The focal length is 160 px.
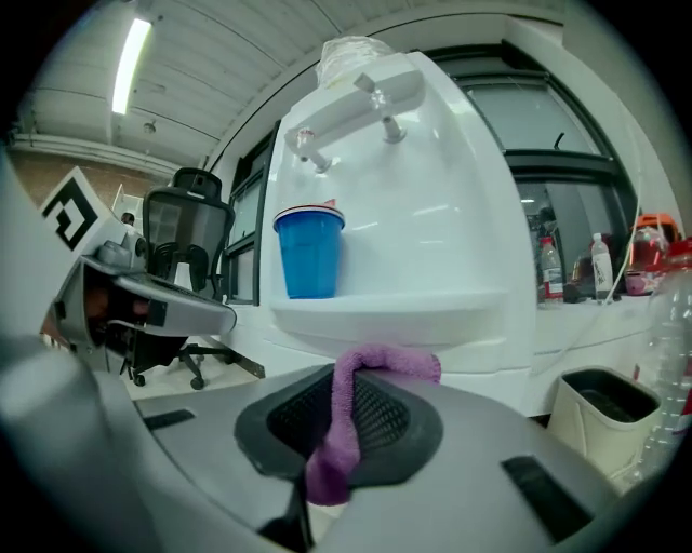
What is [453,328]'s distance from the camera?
0.302 feet

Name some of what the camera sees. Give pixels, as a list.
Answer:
- tray (389, 314)
- purple cloth (346, 427)

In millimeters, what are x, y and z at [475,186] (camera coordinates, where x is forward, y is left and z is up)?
(108, -112, 84)

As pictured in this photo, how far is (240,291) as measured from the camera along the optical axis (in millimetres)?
1793

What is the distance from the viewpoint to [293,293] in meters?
0.140

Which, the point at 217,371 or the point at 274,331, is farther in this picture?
the point at 217,371

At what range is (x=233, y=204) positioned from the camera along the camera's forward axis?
181.3cm

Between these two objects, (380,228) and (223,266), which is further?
(223,266)

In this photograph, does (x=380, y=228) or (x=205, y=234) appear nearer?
(x=380, y=228)

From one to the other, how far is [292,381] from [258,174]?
6.966 feet

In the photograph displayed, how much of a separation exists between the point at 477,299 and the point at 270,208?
0.859 ft

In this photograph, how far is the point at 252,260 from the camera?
65.39 inches

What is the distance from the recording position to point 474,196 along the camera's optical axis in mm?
109

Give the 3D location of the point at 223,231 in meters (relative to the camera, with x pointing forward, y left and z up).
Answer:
(0.808, 0.725, 0.306)

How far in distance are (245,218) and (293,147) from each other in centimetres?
182.6

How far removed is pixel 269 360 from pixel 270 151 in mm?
2039

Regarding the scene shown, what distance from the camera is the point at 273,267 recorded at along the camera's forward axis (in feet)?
0.671

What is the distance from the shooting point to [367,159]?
0.574 ft
